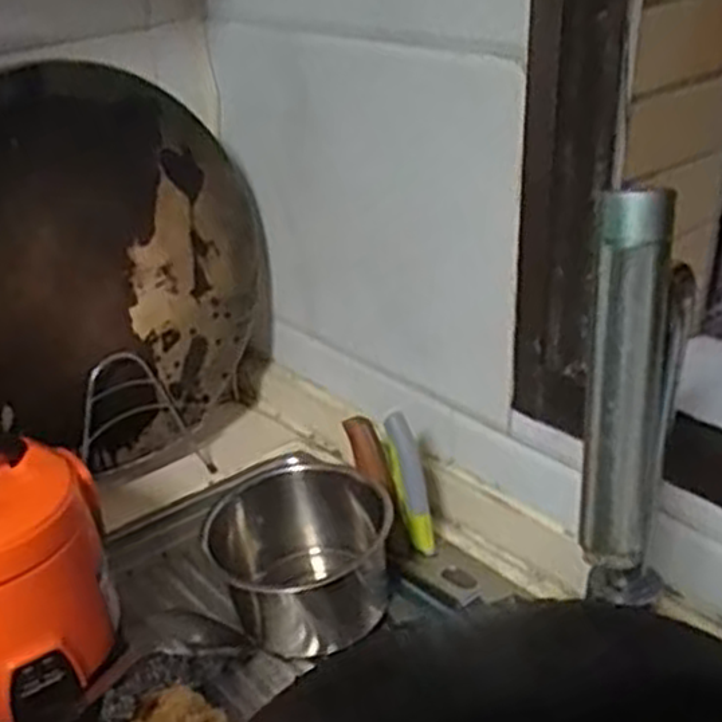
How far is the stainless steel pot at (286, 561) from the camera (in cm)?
80.9
